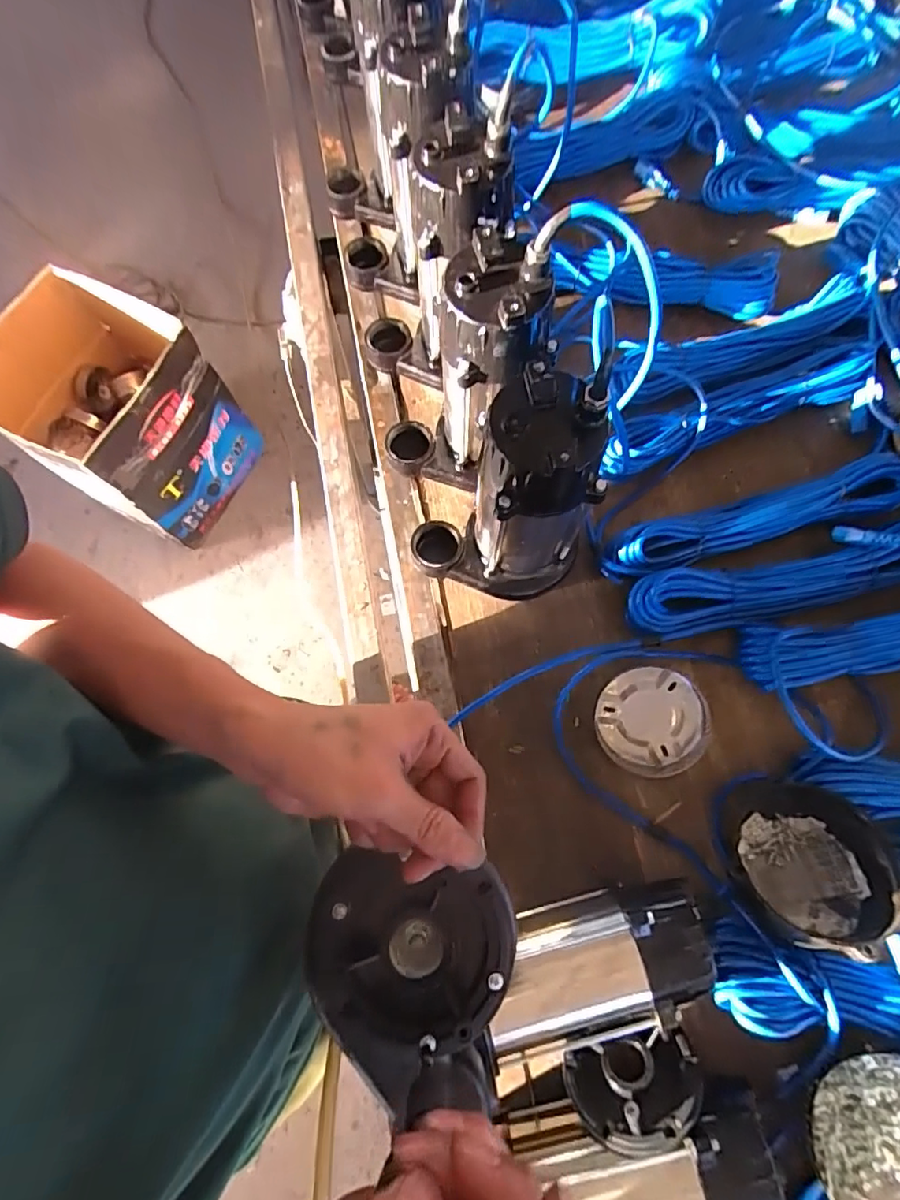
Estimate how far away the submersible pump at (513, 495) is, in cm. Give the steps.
Opposite edges: (601, 372), (472, 587)
Physical size ≈ 22.2 cm
Size in the image = √((601 - 472)² + (587 - 372)²) = 251 px
Focal length ≈ 540 px
Distance from the camera = focal length · physical size / size in the image = 540 · 22.2 / 251 = 47.8 cm
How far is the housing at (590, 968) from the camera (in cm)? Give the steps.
Opposite edges: (492, 1021), (715, 979)
Physical size ≈ 20.0 cm
Size in the image = √((715 - 492)² + (1021 - 979)²) = 227 px
Distance from the camera = focal length · physical size / size in the image = 540 · 20.0 / 227 = 47.6 cm
